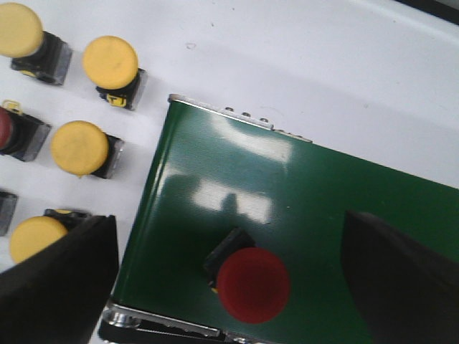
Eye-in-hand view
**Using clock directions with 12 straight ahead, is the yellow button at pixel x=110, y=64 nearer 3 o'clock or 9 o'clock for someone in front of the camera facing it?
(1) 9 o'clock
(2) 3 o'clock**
2

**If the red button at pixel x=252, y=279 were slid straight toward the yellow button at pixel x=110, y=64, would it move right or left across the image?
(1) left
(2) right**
1

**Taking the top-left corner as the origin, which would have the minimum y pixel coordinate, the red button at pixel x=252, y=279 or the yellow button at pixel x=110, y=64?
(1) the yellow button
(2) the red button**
1

